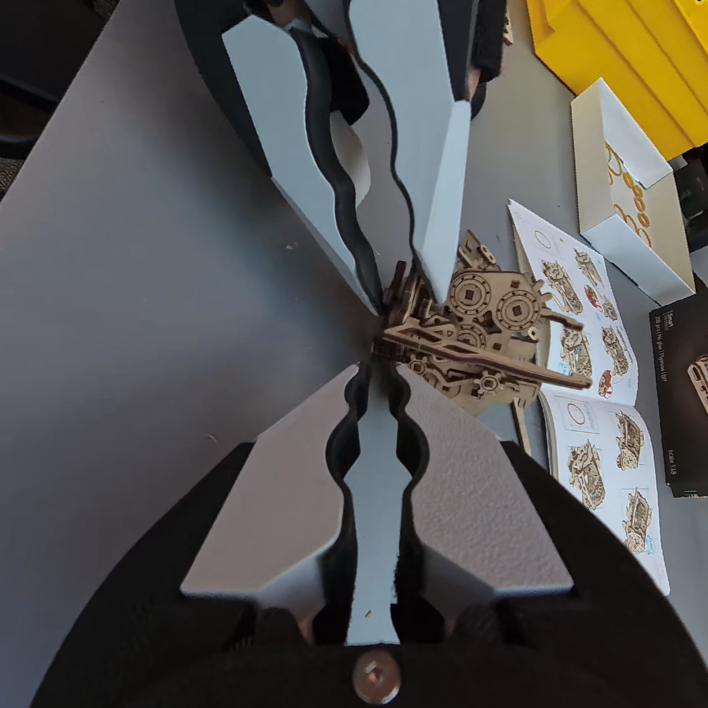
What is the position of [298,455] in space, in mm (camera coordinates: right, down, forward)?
(-12, 24, 91)

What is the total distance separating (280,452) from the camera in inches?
3.63

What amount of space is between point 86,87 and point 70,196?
4.8 cm

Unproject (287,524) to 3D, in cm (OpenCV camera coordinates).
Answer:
(-1.2, 3.3, 7.3)

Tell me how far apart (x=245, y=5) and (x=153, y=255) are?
0.084 m

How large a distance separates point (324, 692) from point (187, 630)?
2.4 cm

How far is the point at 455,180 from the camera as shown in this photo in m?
0.133

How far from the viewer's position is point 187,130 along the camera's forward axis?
7.39 inches

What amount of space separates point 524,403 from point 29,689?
0.602 ft

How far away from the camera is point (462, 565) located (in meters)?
0.062

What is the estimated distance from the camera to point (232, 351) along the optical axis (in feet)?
0.538

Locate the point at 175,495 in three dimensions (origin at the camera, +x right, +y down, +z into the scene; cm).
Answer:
(-6.0, 5.0, 13.6)

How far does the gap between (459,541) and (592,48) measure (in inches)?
20.97

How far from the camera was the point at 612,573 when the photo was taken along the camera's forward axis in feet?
0.193

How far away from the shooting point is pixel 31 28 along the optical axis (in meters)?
0.276

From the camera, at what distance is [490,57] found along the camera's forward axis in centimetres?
13.9

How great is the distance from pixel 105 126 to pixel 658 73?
534mm

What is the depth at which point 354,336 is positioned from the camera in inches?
7.78
